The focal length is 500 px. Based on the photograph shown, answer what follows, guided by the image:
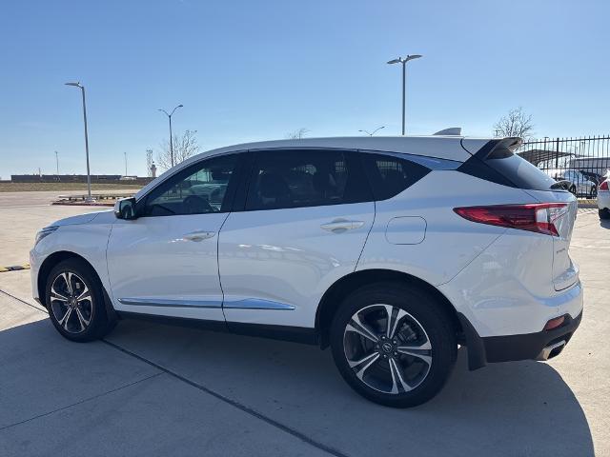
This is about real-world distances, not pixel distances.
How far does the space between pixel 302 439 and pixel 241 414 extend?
50 centimetres

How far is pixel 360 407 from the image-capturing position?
3264 mm

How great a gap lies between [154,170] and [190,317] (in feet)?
157

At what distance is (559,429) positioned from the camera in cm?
292

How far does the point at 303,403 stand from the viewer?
3.34m

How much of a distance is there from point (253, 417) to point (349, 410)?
62 centimetres

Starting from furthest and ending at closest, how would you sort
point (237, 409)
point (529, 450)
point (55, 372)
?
point (55, 372) → point (237, 409) → point (529, 450)

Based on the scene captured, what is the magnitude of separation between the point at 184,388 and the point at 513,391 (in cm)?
232

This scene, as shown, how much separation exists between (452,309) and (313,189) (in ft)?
4.00

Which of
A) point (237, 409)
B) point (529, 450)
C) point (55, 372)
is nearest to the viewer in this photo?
point (529, 450)

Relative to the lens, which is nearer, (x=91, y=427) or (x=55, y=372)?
(x=91, y=427)

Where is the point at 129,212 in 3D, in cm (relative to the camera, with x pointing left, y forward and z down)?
(146, 412, -13)

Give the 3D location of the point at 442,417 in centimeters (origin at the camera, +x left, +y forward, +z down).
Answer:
(-87, 312, 119)

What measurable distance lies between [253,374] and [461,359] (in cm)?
169

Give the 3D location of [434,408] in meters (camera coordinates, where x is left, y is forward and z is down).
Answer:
(-0.84, 3.23, 1.18)

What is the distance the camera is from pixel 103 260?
170 inches

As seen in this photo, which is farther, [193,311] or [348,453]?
[193,311]

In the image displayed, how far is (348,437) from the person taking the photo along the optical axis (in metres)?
2.90

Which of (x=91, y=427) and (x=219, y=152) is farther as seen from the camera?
(x=219, y=152)

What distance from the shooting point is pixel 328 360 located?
4.12 meters

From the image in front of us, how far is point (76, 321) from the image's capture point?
4562 mm

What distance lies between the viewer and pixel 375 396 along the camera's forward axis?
10.7ft

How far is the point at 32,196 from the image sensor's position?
133 feet
